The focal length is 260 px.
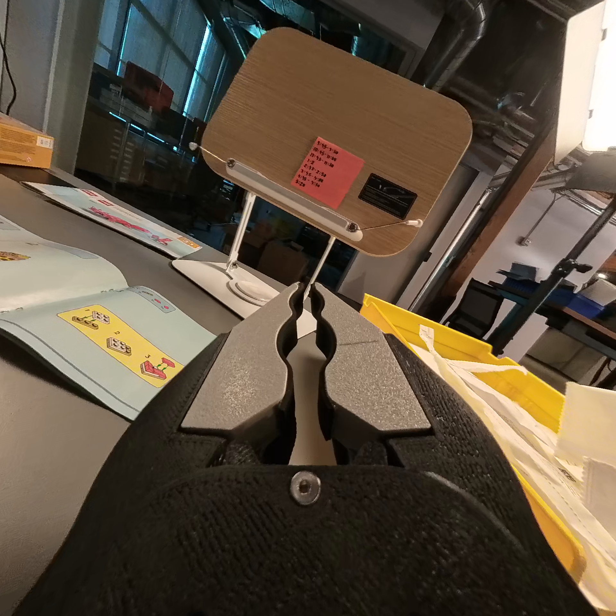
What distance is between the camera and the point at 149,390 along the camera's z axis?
0.18 m

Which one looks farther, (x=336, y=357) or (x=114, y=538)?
(x=336, y=357)

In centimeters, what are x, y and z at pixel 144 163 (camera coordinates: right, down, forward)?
(-215.6, -189.9, 340.2)

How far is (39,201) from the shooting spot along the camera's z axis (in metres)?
0.36

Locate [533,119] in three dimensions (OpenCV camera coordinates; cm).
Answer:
(210.0, -175.1, 240.5)

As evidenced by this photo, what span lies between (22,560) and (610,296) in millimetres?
2349

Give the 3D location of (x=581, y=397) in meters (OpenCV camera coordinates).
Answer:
(0.246, 0.081, 0.233)

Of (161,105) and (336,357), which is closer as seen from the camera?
(336,357)

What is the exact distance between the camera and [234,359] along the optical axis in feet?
0.28

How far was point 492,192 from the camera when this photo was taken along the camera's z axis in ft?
12.73

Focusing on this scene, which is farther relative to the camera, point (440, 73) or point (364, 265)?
point (364, 265)

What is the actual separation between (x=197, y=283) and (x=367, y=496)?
361mm

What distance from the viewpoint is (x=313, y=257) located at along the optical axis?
4.47 m

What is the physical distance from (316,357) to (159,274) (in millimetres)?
234

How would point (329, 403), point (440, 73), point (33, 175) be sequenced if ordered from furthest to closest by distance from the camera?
point (440, 73) > point (33, 175) > point (329, 403)

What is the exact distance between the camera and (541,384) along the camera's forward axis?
0.975 feet

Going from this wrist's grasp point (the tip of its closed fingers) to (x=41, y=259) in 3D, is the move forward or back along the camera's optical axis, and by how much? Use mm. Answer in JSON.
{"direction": "forward", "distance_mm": 72}

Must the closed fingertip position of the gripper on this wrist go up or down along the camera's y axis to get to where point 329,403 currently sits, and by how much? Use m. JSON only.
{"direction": "down", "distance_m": 0.040}

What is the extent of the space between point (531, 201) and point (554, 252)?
994 millimetres

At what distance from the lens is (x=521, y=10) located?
215.4 centimetres

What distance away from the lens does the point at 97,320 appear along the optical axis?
0.657 feet

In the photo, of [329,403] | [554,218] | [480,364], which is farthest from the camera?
[554,218]

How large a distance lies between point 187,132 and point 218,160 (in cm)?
465.8

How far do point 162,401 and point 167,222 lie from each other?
3757 mm

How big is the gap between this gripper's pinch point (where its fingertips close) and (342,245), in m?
4.28

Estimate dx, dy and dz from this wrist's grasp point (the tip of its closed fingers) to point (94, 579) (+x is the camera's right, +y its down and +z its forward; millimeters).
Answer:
(-32, 55, -114)

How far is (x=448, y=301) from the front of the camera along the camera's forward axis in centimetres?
267.4
